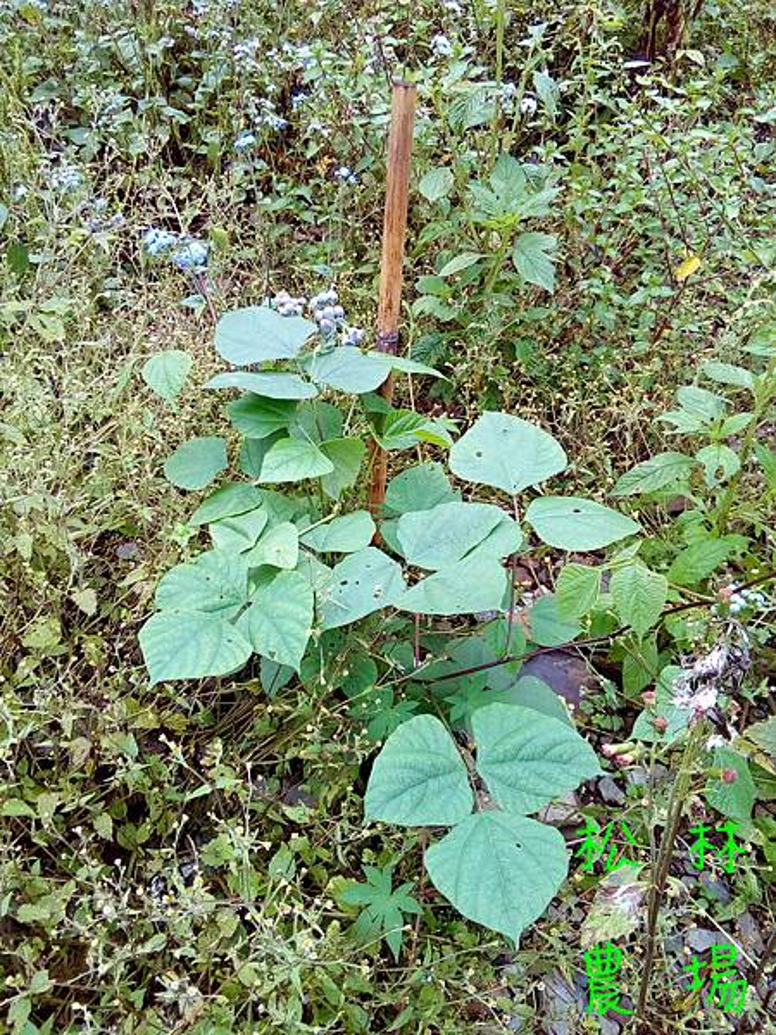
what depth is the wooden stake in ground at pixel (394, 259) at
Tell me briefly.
It's 55.7 inches away.

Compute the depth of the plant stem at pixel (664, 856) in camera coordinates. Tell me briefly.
It's 42.9 inches away.

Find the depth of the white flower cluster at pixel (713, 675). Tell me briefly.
38.9 inches, roughly.

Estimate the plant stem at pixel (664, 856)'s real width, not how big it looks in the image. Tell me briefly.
0.3 inches, roughly.

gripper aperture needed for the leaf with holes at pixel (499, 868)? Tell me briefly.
4.0 inches

